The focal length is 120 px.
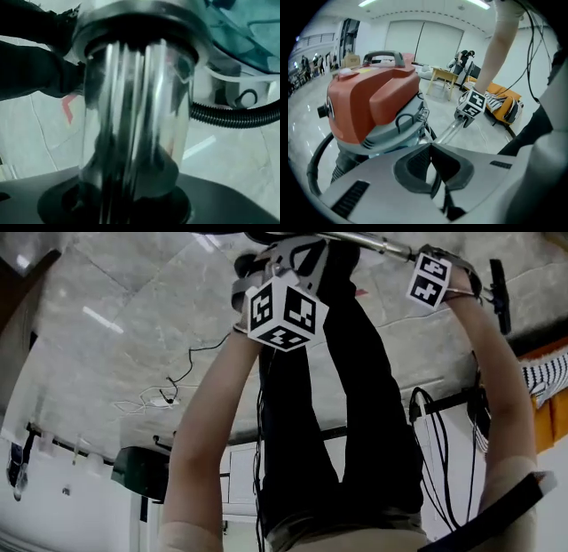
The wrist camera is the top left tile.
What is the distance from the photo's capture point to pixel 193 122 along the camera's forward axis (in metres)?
0.295

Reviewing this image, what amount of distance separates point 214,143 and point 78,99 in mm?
437

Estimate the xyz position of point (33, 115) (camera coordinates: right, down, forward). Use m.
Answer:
(-0.544, 0.024, 0.443)

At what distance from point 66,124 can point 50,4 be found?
72.8 cm

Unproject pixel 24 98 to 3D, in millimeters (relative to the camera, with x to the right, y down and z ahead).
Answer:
(-665, -74, 463)

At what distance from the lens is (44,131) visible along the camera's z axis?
42.4 cm

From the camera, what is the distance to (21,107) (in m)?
0.477

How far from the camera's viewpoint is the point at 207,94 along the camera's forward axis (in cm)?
28.3

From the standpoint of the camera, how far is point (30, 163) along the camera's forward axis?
48.4cm

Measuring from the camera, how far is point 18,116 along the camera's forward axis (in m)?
0.491

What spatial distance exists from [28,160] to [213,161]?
915 millimetres

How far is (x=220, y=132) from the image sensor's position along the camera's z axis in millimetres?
282

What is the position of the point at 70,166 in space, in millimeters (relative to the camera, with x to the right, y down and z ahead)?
(-271, 229, 396)

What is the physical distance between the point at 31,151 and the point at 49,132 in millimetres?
253

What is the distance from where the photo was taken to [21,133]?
49.4 cm

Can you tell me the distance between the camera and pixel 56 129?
40.3 cm

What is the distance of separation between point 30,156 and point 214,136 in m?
0.868

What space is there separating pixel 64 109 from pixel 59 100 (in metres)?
0.050
